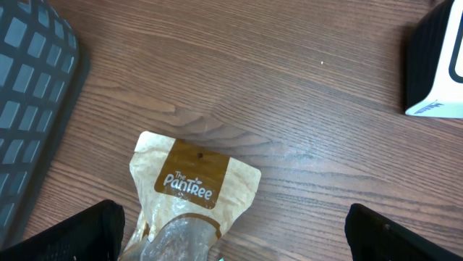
Question: You're trying to reach the brown Pantree pouch. Move left or right?
Answer: left

Question: Lining up with the grey basket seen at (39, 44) — what's the left/right and up/down move for the gripper, in centimeters? Round it.
Answer: left: 19 cm; up: 5 cm

Question: Along the approach direction, how far must the gripper still advance to reach the grey basket, in centimeters? Round it.
Answer: around 17 cm

